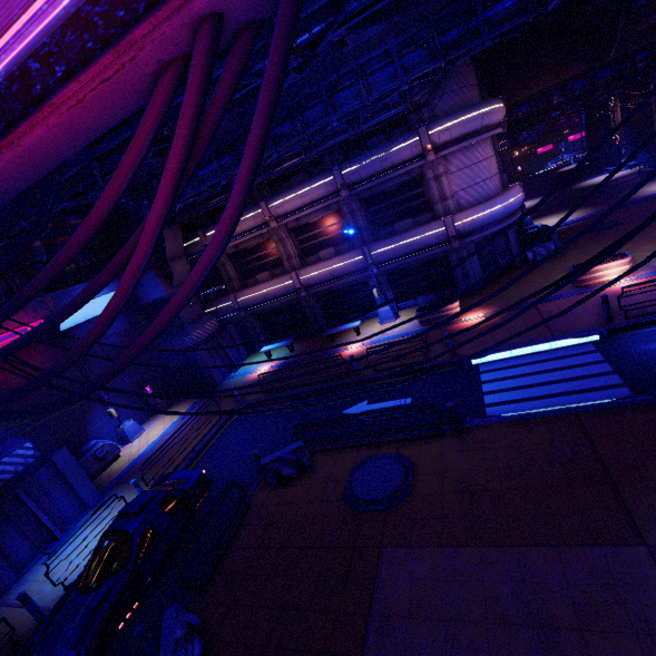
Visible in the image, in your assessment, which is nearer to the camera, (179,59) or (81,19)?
(81,19)

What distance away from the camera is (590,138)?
45215 millimetres

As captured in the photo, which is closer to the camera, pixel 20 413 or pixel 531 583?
pixel 20 413

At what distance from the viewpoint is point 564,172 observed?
164 ft

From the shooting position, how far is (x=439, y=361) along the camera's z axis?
14.9 metres

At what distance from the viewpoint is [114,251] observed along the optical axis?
71.7 feet

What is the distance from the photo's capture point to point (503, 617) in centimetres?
609

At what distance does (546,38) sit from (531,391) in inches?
912

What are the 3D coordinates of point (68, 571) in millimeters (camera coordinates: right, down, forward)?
(-8454, 7954, 11950)

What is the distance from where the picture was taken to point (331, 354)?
20458mm

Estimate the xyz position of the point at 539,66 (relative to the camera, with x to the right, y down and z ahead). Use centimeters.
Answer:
(1327, -1639, 2178)

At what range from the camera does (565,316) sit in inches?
558

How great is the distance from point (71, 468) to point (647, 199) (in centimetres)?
3638

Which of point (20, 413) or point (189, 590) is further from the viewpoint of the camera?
point (189, 590)

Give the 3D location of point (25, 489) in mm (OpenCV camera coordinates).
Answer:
(-11053, 5891, 13382)

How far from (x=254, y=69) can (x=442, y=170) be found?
1571 centimetres

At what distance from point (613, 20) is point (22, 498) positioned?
112 ft

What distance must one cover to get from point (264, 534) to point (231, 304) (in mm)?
17570

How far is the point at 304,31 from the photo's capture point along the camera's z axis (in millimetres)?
4852

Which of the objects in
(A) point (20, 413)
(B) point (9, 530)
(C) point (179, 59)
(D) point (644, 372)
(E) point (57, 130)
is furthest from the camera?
(B) point (9, 530)

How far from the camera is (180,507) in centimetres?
1116

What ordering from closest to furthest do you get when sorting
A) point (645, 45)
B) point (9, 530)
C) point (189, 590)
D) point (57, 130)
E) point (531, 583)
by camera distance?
1. point (57, 130)
2. point (531, 583)
3. point (189, 590)
4. point (9, 530)
5. point (645, 45)

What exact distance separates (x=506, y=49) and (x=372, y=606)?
29.4 metres
